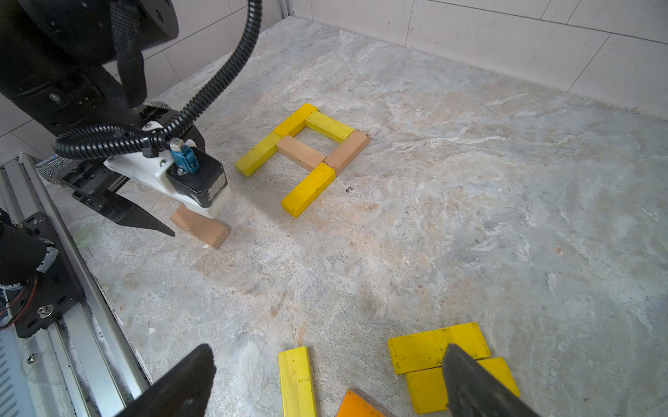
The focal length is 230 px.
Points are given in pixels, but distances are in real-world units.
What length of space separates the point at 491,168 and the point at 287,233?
311 millimetres

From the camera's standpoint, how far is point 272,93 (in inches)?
19.87

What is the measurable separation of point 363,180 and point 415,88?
0.241 m

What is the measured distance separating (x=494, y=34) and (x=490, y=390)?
0.581m

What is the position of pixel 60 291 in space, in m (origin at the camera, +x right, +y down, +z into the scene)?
(-0.344, 0.085, 0.305)

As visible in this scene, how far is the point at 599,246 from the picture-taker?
27.2 cm

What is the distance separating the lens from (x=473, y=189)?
12.92 inches

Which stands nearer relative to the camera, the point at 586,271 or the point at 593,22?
the point at 586,271

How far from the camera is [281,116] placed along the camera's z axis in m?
0.462

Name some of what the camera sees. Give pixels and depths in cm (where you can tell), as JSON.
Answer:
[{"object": "loose yellow block", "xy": [296, 379], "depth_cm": 22.9}, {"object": "orange block", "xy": [356, 405]}]

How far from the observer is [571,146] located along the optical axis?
348 millimetres

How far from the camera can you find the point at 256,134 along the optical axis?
44.3cm

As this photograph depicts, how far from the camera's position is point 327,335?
0.838ft

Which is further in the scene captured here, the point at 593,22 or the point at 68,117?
the point at 593,22

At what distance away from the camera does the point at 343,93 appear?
1.562 ft

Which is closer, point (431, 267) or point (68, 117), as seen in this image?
point (68, 117)

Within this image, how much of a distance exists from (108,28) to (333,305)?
0.281 m

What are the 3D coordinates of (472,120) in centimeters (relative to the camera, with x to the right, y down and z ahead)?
(25.3, -15.8, 39.7)
